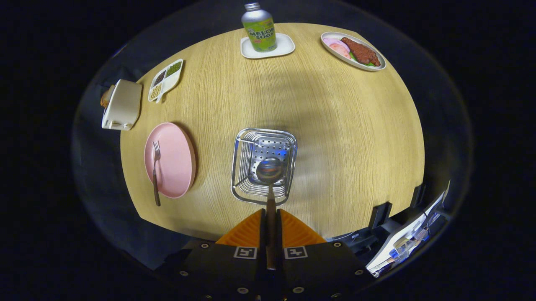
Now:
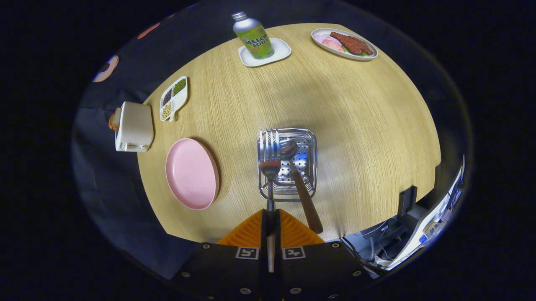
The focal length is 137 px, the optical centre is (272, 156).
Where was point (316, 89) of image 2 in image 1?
[310, 91]
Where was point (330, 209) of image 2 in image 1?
[302, 213]
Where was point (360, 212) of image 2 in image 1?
[331, 219]
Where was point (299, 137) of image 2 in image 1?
[281, 138]
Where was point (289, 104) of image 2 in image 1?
[278, 102]
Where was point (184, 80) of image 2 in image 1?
[180, 63]
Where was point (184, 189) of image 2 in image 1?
[160, 174]
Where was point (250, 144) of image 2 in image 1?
[230, 137]
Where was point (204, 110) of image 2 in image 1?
[192, 96]
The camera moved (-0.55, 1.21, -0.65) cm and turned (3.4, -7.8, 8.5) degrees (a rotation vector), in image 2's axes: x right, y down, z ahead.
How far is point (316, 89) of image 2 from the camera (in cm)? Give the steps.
In image 1: (310, 91)
Lens distortion: too large to triangulate
Depth by eye: about 25.9 cm
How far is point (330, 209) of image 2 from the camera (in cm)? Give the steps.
In image 1: (302, 213)
Lens distortion: too large to triangulate
Depth by eye: about 24.9 cm
